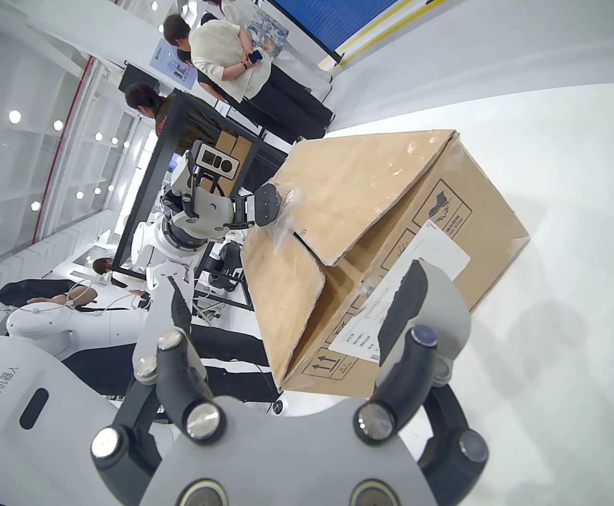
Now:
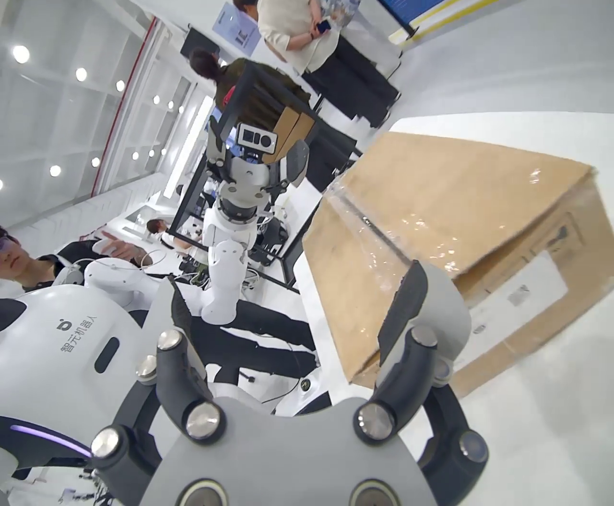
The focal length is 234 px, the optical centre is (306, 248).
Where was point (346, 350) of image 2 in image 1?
[273, 356]
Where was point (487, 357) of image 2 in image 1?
hidden
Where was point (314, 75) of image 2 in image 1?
[252, 102]
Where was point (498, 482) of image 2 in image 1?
hidden
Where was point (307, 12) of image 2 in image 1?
[238, 44]
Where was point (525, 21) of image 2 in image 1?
[438, 36]
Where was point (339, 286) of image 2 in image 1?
[268, 293]
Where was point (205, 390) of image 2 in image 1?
on the gripper
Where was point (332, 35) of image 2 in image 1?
[264, 64]
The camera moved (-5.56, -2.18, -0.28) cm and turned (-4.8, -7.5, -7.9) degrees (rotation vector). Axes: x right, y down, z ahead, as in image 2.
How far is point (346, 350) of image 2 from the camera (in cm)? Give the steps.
In image 1: (273, 356)
Lens distortion: small
Without the rotation = (273, 356) rotated by (4.8, 7.5, 7.9) degrees = (292, 329)
Disparity in x = 292 - 346 = -54 px
Pixels from centre = 292 - 306 = -14 px
Depth = (focal length · move right - pixels from centre · move ahead) / disparity = (234 · (-5.56) - (-14) · (-0.28)) / (-54) = (-1301.04 - 3.92) / (-54) = -1304.96 / (-54) = 24.2 cm
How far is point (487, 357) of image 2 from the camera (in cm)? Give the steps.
In image 1: hidden, so can't triangulate
Depth ≈ 22.3 cm
